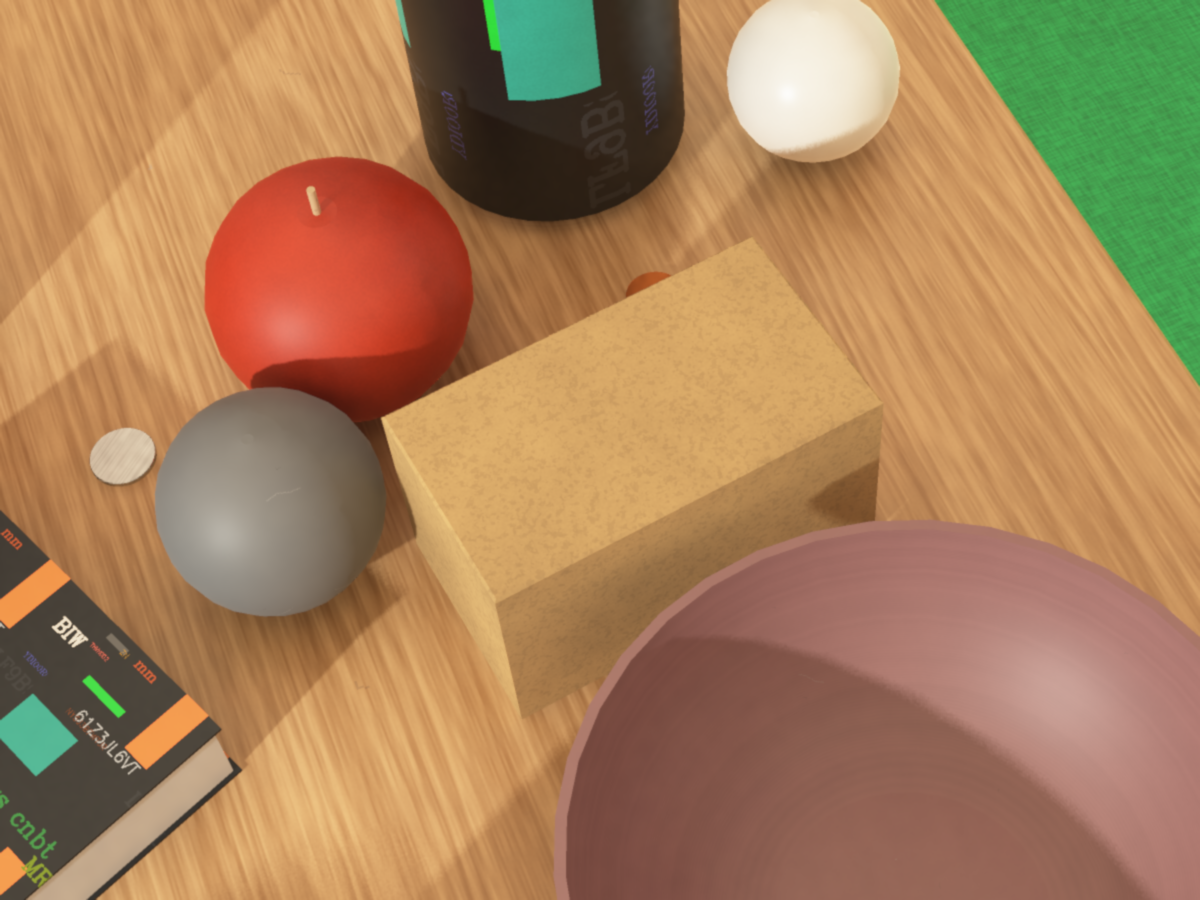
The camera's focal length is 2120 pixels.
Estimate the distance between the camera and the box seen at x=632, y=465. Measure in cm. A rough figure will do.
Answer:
57cm.
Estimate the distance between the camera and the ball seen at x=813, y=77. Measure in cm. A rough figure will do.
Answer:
67cm.
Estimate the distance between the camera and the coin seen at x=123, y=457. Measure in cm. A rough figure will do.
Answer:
67cm.
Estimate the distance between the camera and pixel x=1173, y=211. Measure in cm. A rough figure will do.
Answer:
173cm.
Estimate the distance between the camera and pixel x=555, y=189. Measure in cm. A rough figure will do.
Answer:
69cm.
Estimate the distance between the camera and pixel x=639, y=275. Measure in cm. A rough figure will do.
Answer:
70cm.
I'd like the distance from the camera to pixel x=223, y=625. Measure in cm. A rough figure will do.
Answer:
64cm.
